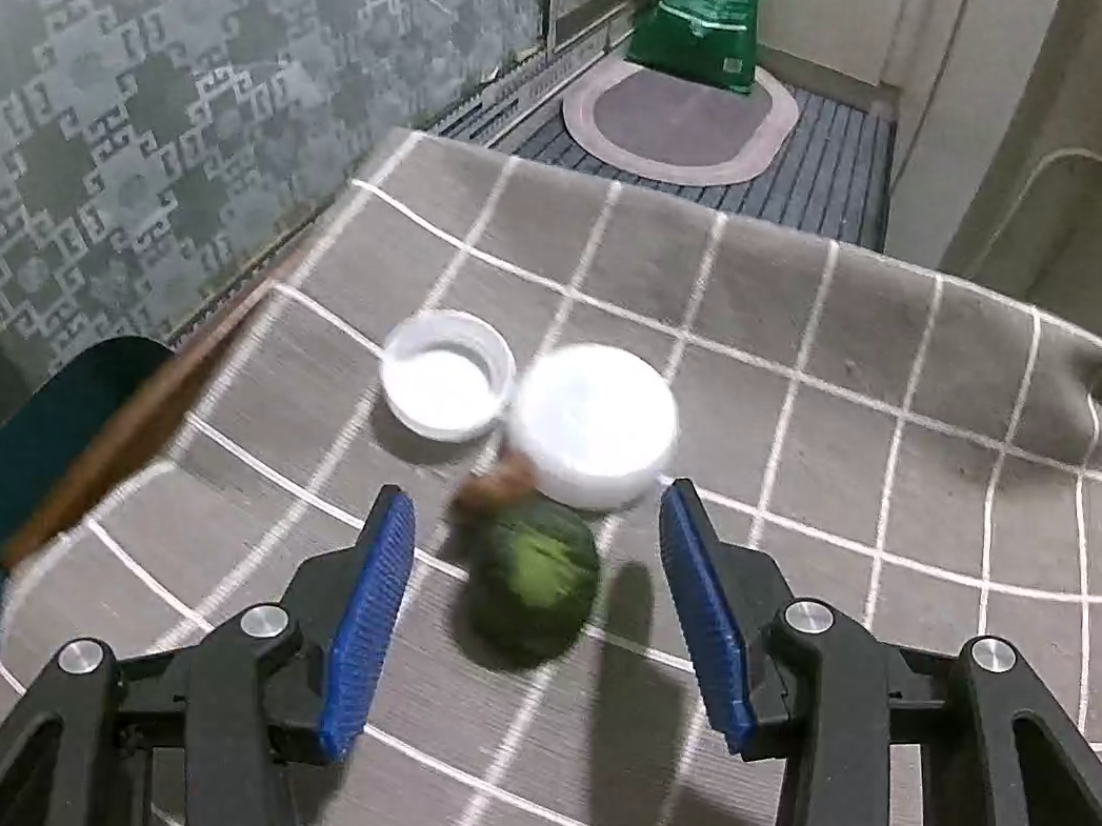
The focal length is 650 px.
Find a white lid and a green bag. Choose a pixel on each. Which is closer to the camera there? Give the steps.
White lid: at (592, 418), depth: about 14.4 cm
Green bag: at (697, 33), depth: about 113.8 cm
Compare the depths: 14.4 < 113.8
Closer: white lid
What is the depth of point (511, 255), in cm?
18.2
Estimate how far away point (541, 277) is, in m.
0.179
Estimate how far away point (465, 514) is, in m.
0.130
